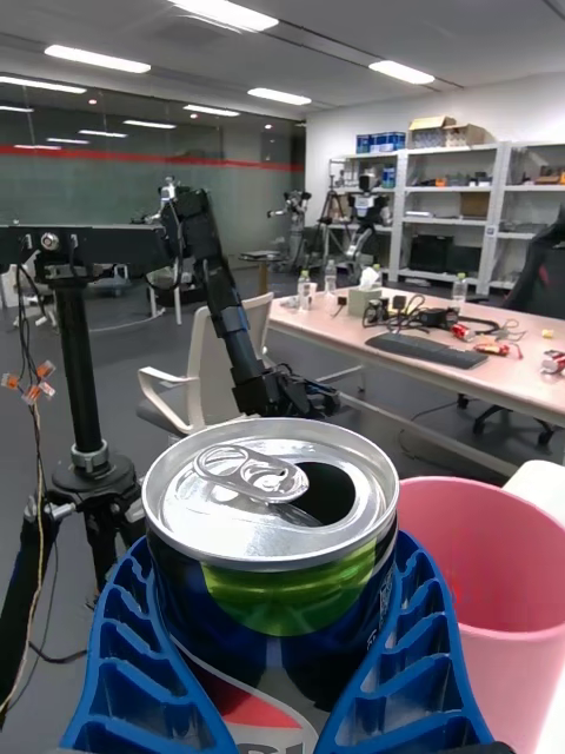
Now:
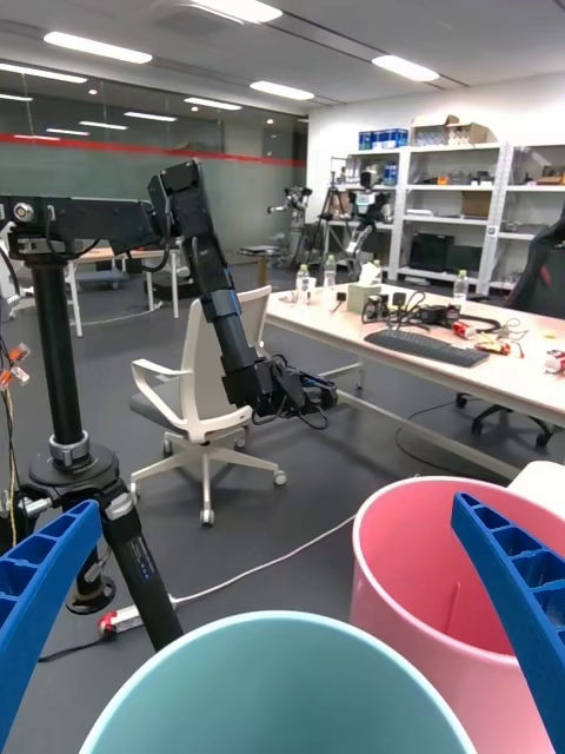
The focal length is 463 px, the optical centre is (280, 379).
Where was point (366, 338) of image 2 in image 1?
[367, 342]
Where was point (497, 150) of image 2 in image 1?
[494, 150]
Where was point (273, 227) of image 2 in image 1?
[273, 232]
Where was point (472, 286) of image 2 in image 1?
[472, 287]
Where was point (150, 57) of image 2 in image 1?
[148, 66]
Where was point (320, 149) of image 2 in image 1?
[318, 152]
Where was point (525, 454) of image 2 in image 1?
[526, 452]
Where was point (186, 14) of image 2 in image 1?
[184, 25]
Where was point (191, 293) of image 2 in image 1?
[193, 300]
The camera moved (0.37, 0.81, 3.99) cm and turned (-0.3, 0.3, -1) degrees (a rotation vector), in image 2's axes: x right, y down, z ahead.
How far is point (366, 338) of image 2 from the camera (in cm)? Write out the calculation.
Same point in image 1: (367, 342)
Lens distortion: small
Corrected for the turn = (367, 342) rotated by (0.3, -0.3, 1) degrees = (365, 341)
Parallax in y = 341 - 338 = 3 px, too small to triangulate
Estimated depth ~ 179.6 cm
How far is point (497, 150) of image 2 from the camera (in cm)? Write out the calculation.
Same point in image 1: (494, 150)
Lens distortion: small
Corrected for the turn = (494, 150) rotated by (0.3, -0.3, 1) degrees = (496, 151)
Parallax in x = 496 - 497 = -1 px, too small to triangulate
Estimated depth ~ 609.1 cm
